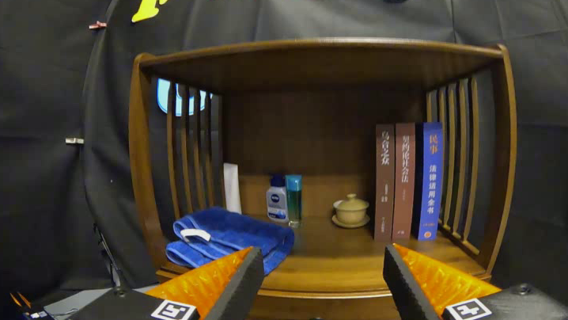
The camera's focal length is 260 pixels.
Estimate the camera's range to the countertop seen at [335, 264]. Answer in millimeters.
403 mm
Depth of the surface at [307, 280] from the viewer? Answer in millimeters.
363 mm
How far away from the viewer does the surface at [272, 71] sit? Answer in millimeters.
425 mm
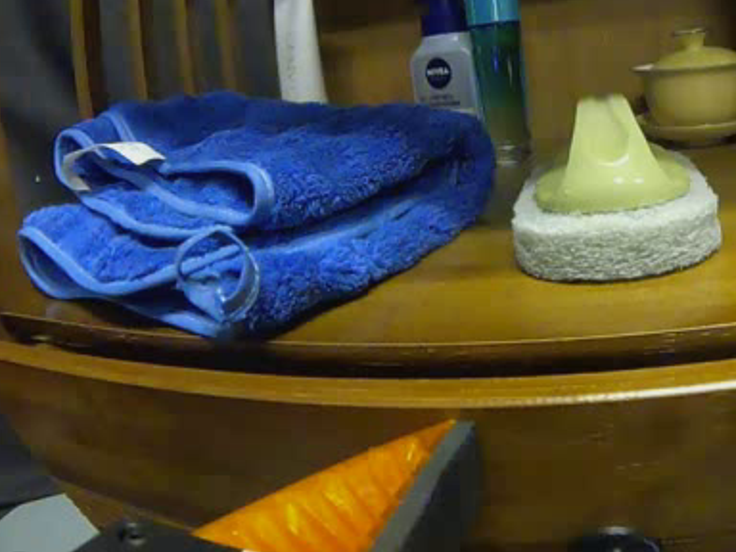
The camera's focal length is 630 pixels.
Estimate the camera's range to the folded blue towel seen at [257, 202]. Answer in millimeters.
210 mm
Depth of the white tube seen at [301, 39] from the viewer? Answer in millimeters.
435 mm
How far away from the viewer does the saucer seen at [706, 135] sit? Answer in millimeters.
335 mm
